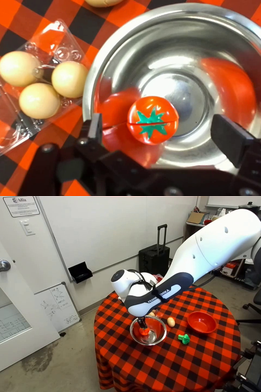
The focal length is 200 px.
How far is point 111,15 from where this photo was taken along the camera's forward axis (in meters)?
0.28

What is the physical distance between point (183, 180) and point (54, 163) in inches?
2.39

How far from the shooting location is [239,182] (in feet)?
0.26

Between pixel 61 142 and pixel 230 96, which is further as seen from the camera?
pixel 61 142

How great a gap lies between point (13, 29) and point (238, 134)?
0.31 meters

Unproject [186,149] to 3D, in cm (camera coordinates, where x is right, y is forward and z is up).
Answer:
(6.9, 25.1, -6.3)

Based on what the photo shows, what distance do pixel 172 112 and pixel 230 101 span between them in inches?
3.15

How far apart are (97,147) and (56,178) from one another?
0.087 feet

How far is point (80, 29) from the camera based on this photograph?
0.909ft

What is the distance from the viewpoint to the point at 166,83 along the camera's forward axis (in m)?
0.26

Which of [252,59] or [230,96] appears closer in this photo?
[252,59]

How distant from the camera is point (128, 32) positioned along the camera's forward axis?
19.7 centimetres

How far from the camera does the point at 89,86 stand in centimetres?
20.0

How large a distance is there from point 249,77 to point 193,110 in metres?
0.07

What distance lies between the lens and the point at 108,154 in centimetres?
9.8

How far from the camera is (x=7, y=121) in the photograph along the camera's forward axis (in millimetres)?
271

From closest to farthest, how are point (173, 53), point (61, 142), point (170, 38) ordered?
1. point (170, 38)
2. point (173, 53)
3. point (61, 142)

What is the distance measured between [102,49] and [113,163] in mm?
135

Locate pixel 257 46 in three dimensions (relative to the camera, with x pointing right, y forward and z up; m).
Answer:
(0.117, 0.193, 0.048)

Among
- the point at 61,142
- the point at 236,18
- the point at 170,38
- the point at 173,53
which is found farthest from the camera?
the point at 61,142

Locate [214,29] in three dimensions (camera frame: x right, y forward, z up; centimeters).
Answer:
(8.3, 20.3, 6.7)

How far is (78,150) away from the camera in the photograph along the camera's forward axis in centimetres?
10.7

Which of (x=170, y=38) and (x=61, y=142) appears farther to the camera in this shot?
(x=61, y=142)
